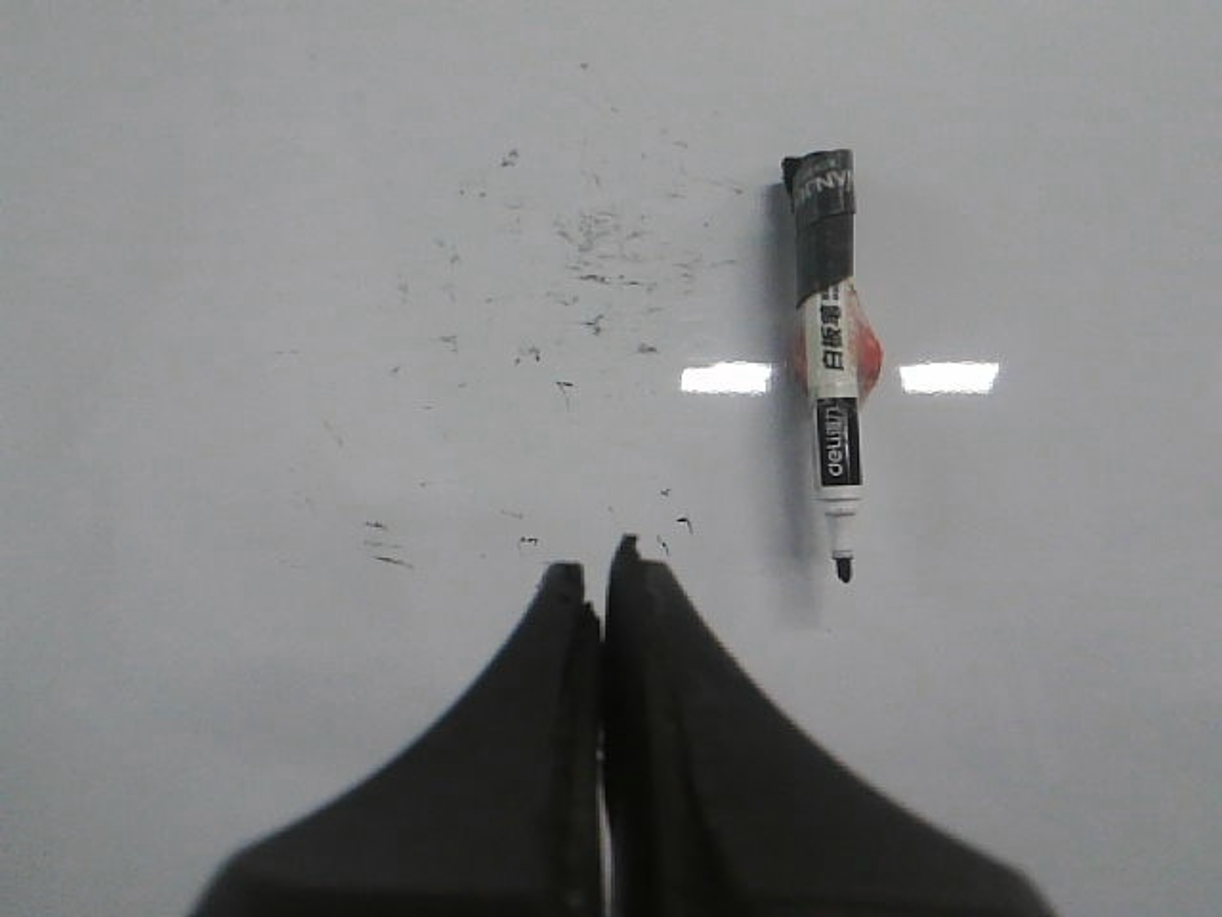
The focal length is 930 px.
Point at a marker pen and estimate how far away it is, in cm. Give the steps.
Position in the image: (821, 176)
Opposite edges: (817, 153), (843, 582)
Span in the image = √((843 − 817)² + (582 − 153)²) = 430 px
True span ≈ 13.9 cm
Depth = focal length × true span ÷ span in the image = 930 × 13.9 ÷ 430 = 30.1 cm
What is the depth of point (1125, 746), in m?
0.322
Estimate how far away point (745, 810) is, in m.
0.067
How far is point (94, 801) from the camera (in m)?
0.326
